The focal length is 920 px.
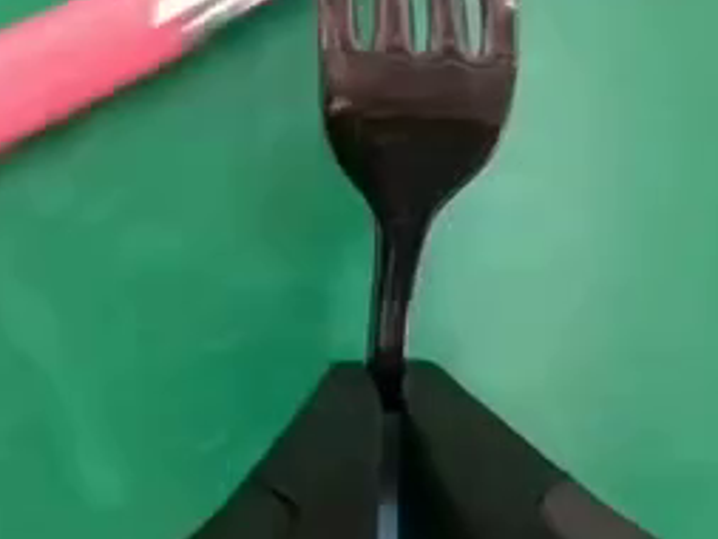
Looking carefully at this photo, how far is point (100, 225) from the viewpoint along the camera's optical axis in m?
0.142

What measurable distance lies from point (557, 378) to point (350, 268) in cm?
3.6

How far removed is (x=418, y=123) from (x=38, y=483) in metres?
0.082

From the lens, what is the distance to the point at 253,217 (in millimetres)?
143

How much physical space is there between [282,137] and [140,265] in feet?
0.097

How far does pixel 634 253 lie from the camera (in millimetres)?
146

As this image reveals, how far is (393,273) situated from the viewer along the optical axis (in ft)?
0.351

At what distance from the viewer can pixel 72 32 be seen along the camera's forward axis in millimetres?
133

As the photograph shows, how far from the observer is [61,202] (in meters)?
0.142

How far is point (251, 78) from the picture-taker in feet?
0.474

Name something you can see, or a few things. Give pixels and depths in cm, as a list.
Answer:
- fork (418, 89): 10.7 cm

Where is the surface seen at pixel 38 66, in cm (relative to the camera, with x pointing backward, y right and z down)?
(-13.2, -4.7, -3.0)

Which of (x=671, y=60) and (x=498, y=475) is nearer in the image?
(x=498, y=475)

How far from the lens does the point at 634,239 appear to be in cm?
14.6

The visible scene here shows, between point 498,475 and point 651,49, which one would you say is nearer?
point 498,475

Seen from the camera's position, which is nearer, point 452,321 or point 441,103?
point 441,103

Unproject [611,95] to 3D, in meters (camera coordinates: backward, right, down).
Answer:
(-0.147, 0.039, -0.027)
